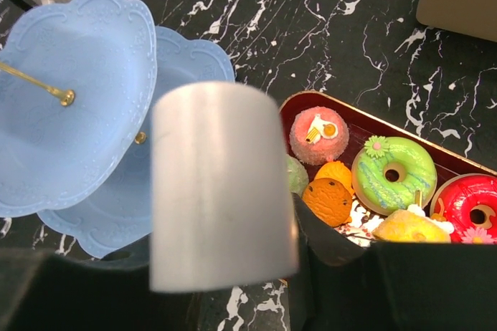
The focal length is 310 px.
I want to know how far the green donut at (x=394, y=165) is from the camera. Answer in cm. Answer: Approximately 26.5 cm.
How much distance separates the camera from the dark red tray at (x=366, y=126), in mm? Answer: Approximately 294 mm.
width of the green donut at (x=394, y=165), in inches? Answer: Approximately 2.6 in.
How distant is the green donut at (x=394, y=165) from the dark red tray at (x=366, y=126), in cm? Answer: Approximately 4.9 cm.
